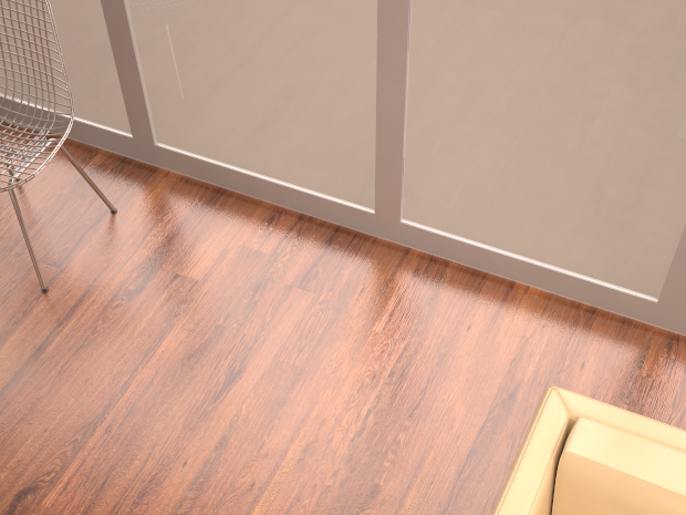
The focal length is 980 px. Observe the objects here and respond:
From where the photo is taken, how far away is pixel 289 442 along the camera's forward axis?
3.01m

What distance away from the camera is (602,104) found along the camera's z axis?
9.36ft

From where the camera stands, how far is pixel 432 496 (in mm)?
2865

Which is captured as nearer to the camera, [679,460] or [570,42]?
[679,460]

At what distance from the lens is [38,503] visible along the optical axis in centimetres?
287

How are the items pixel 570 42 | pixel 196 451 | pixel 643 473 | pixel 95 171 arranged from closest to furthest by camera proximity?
1. pixel 643 473
2. pixel 570 42
3. pixel 196 451
4. pixel 95 171

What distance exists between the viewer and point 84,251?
361cm

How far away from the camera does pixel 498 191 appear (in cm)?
323

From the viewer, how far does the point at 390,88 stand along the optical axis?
3145 millimetres

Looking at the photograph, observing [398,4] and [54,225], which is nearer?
[398,4]

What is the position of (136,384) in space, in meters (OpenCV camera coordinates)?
(-0.68, 0.42, 3.18)

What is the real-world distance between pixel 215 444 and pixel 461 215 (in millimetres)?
1141

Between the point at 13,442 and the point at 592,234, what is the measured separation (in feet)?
6.41

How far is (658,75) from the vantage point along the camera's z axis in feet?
8.92

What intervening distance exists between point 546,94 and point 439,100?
0.34m

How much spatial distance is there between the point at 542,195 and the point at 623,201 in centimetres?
26

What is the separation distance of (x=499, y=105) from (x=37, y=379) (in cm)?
171

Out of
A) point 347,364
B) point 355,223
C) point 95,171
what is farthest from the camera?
point 95,171

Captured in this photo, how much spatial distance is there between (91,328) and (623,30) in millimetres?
1927

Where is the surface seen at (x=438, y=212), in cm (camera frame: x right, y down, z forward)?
(33, -15, 341)

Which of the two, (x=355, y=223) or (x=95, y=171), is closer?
(x=355, y=223)

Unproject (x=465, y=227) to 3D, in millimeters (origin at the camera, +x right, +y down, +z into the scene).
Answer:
(420, -99, 3403)

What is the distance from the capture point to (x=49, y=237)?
3667mm
